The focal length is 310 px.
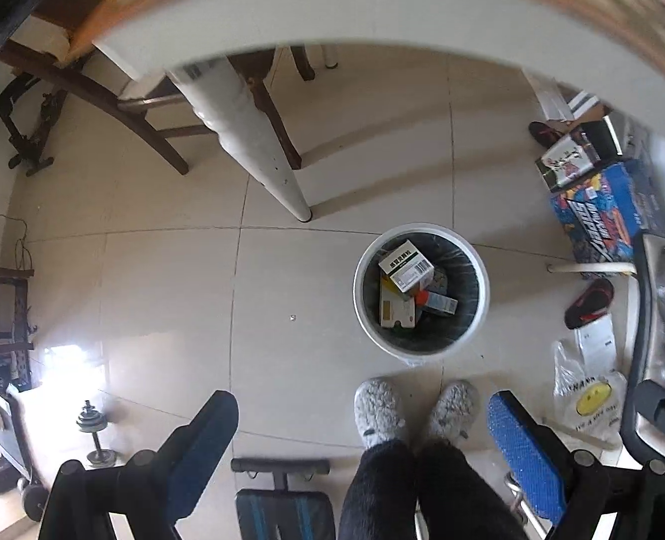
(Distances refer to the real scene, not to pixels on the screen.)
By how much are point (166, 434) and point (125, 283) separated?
529 millimetres

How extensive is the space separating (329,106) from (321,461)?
41.75 inches

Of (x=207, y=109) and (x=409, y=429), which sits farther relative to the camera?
(x=409, y=429)

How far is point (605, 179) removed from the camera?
19.31 inches

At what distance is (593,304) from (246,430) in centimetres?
113.9

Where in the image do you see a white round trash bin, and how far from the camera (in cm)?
[479,310], 50.4 cm

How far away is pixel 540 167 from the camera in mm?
755

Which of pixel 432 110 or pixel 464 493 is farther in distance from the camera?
pixel 432 110

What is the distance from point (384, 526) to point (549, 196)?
974 mm

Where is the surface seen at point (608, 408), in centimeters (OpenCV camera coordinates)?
(83.5, 39.9, 56.1)

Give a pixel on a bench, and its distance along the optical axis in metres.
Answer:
(284, 539), 0.599 metres

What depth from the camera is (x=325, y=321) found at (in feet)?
2.590

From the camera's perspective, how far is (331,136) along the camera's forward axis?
2.788ft

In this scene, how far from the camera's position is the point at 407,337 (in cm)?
58.8

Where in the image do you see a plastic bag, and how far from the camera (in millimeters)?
(588,405), 576 millimeters

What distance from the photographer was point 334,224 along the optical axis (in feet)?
2.680

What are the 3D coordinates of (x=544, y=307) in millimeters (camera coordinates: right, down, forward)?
(617, 95, 726)

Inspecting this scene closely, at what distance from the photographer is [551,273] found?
735 millimetres

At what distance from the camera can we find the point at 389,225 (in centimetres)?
80.1

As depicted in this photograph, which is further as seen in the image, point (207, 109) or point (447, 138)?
point (447, 138)
